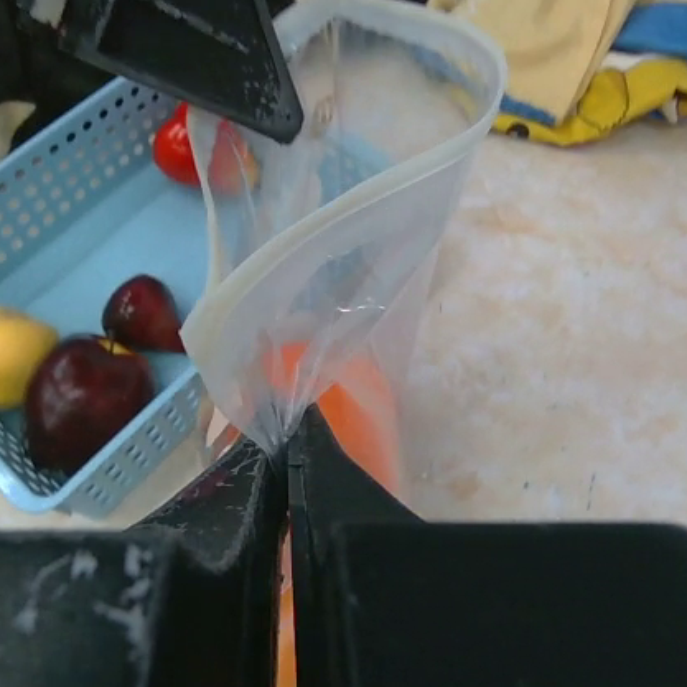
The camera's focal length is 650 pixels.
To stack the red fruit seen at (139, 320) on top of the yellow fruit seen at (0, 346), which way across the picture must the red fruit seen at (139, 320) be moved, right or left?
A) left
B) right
A
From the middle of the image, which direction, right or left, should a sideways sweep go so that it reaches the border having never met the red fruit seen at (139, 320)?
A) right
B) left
A
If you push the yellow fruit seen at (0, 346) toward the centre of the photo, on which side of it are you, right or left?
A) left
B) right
A
